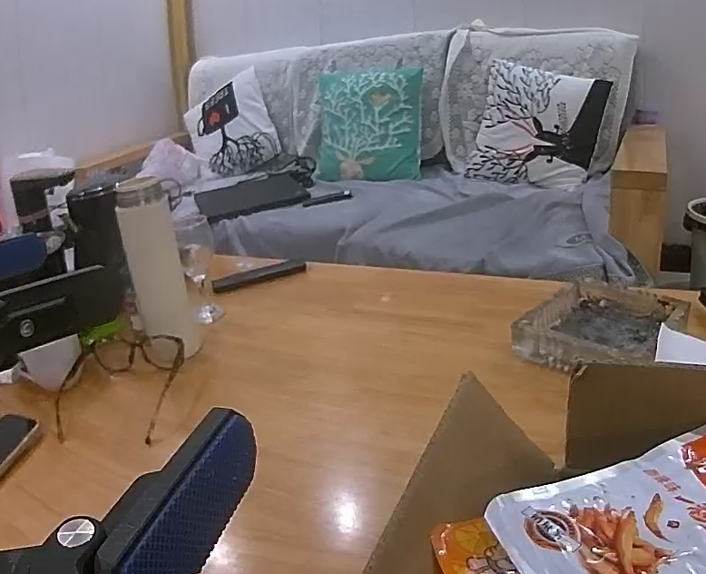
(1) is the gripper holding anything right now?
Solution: No, nothing is visible in its grip.
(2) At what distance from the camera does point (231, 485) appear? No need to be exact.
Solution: I'd estimate 11 centimeters.
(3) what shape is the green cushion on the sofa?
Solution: roughly square
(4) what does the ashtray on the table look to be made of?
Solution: clear glass
